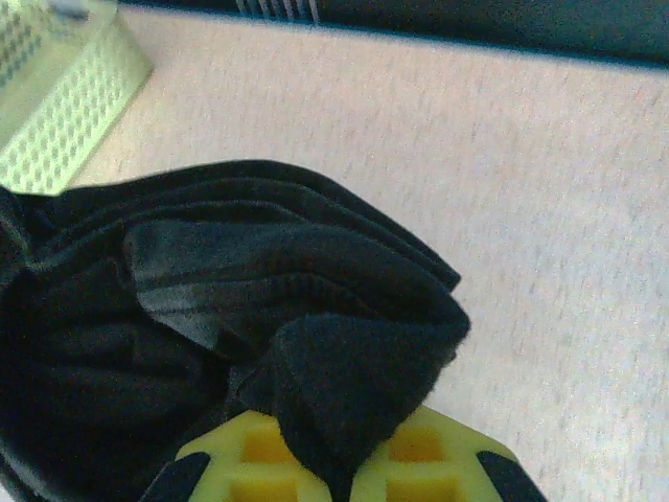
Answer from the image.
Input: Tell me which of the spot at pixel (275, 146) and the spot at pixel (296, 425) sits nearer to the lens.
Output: Going with the spot at pixel (296, 425).
